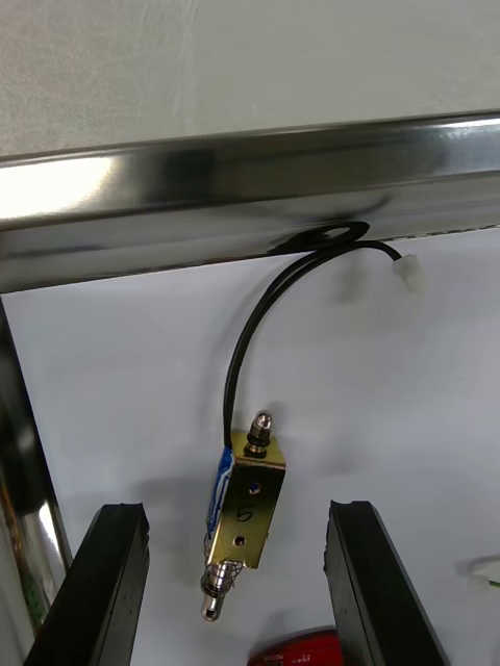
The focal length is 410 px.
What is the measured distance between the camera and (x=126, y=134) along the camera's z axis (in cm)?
9.6

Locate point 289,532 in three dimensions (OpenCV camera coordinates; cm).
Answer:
(1.5, 6.2, 12.1)

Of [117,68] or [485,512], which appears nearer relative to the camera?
[117,68]

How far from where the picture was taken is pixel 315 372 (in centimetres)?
11.2

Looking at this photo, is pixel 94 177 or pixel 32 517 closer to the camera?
pixel 94 177

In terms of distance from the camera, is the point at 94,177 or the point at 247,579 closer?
the point at 94,177

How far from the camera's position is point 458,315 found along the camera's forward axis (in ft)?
0.38

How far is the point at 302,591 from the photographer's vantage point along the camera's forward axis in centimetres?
12.6

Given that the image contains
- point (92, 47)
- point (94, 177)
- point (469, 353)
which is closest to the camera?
point (94, 177)

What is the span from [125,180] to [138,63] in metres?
0.04

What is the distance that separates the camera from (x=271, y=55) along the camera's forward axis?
0.318 feet

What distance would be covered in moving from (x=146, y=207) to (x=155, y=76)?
0.04 meters

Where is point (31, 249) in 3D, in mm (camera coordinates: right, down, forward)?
(-41, -14, 79)

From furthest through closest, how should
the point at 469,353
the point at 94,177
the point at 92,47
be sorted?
the point at 469,353
the point at 92,47
the point at 94,177

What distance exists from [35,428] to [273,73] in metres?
0.11

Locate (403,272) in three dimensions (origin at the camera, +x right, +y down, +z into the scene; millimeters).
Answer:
(44, -14, 110)

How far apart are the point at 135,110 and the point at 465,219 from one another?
0.09 m

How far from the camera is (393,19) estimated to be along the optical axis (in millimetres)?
99

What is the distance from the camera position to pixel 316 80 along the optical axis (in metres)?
0.10

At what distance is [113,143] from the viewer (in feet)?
0.32

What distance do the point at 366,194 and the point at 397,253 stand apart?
3.7cm

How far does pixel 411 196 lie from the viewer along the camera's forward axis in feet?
0.27

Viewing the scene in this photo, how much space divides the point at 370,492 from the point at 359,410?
0.089 ft
